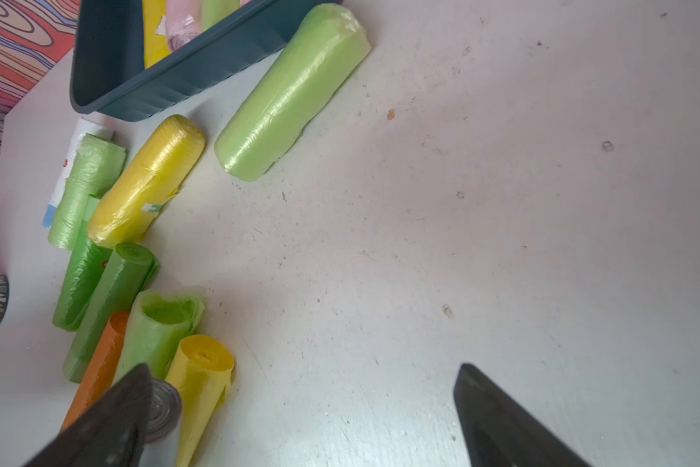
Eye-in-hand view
Leave the leftmost of the two items and take the other. Which one gets taken, the green roll at x=326, y=49 or the yellow roll at x=149, y=183?
Answer:
the green roll
Does nudging the yellow roll at x=149, y=183 toward the right edge of the picture mean closing in on the green roll at x=326, y=49 sideways?
Answer:
yes
